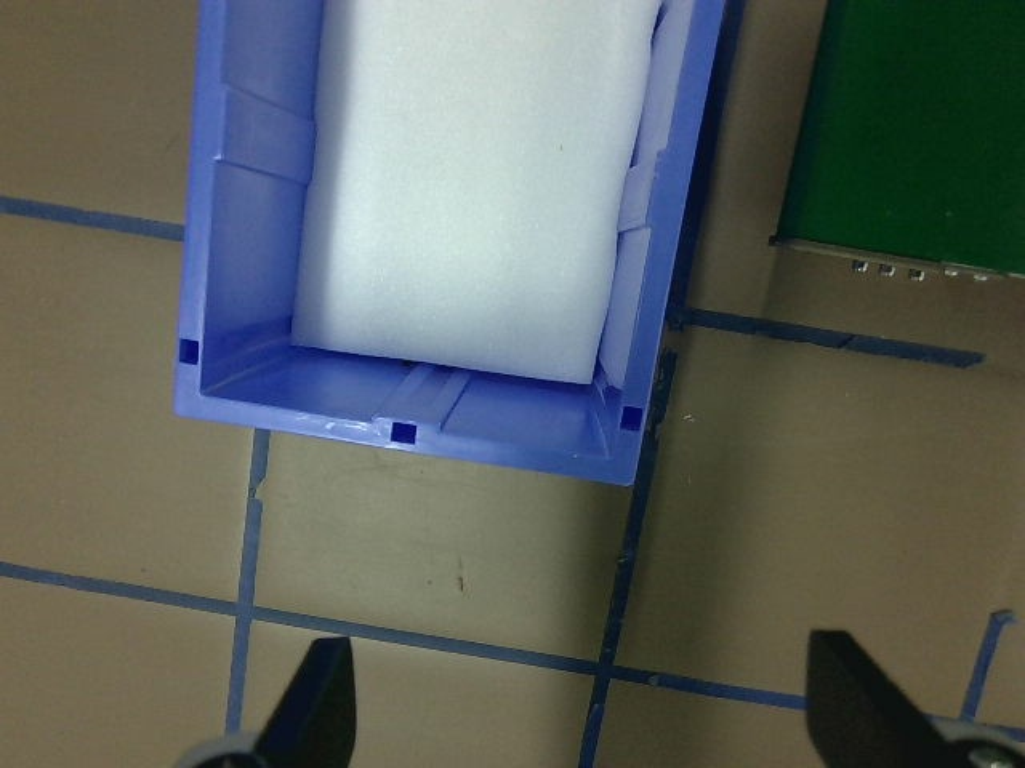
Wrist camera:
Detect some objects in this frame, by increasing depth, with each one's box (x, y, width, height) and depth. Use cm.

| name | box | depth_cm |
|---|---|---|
| blue plastic bin | [176, 0, 550, 485] | 33.0 |
| green box | [777, 0, 248, 275] | 34.9 |
| white foam sheet | [293, 0, 367, 382] | 39.8 |

